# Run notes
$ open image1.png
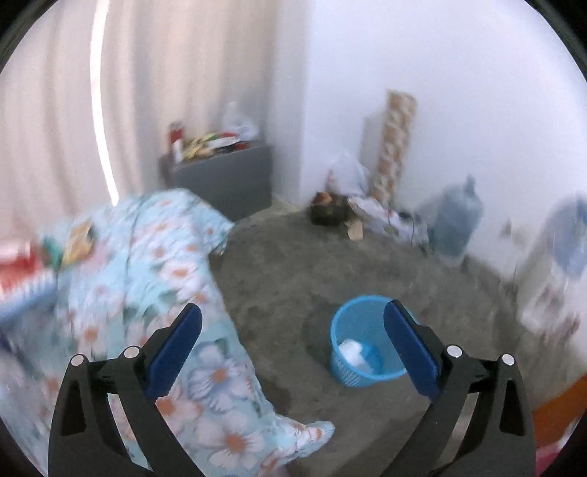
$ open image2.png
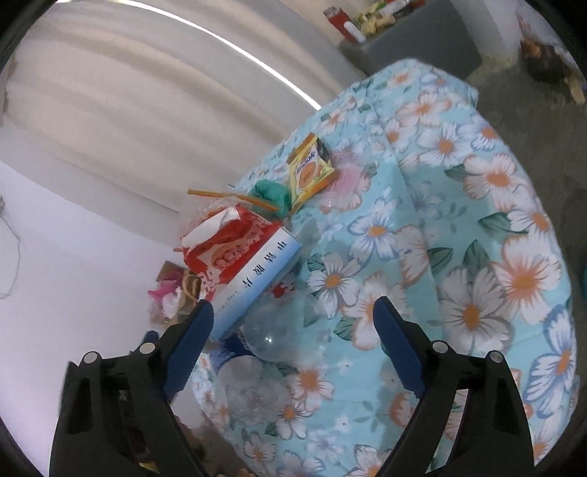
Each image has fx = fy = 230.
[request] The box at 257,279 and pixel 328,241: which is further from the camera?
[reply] The farther one is pixel 328,241.
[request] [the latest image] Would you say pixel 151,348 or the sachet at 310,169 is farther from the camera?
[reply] Probably the sachet at 310,169.
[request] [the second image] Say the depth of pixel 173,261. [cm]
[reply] Around 148.9 cm.
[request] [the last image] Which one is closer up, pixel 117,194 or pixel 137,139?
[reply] Looks like pixel 137,139.
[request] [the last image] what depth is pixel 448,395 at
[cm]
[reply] Roughly 4.6 cm from the viewpoint.
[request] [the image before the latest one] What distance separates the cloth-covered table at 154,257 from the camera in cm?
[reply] Depth: 30.8 cm.
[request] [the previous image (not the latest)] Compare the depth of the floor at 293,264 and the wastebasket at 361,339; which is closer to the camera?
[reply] It's the wastebasket.
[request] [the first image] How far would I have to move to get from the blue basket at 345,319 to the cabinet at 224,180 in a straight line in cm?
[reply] ~85.6 cm
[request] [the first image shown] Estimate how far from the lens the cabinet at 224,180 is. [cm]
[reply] Roughly 107.0 cm from the viewpoint.
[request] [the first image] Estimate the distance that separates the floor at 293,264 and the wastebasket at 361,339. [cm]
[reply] roughly 46.1 cm
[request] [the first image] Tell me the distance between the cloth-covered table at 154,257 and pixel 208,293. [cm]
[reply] About 11.9 cm apart.
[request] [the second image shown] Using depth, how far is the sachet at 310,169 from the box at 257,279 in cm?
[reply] Estimated: 17.0 cm.
